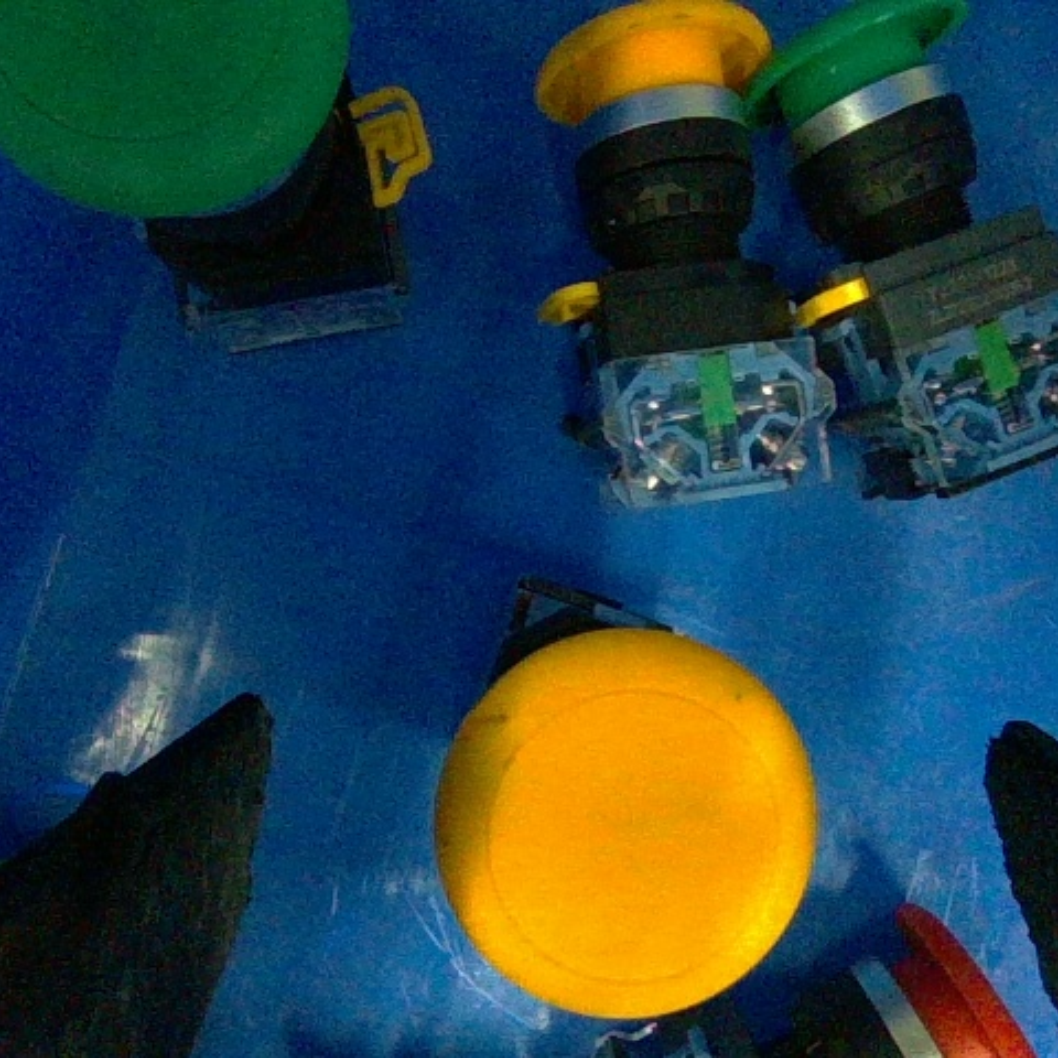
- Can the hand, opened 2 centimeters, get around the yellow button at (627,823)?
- nope
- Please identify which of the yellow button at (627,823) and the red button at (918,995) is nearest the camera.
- the yellow button
